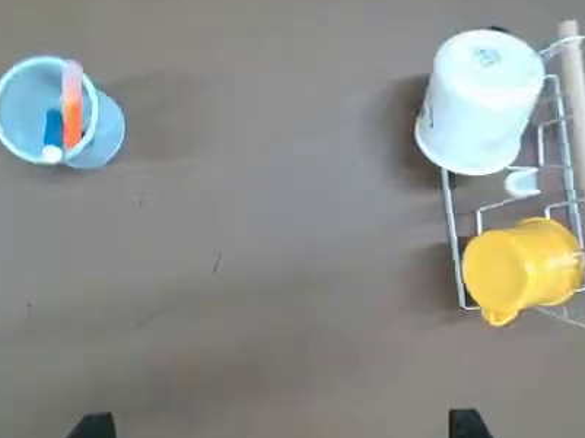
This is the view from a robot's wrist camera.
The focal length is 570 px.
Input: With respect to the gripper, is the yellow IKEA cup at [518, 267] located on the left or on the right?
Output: Right.
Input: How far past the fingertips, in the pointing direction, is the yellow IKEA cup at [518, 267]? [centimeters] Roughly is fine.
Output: Roughly 28 cm.
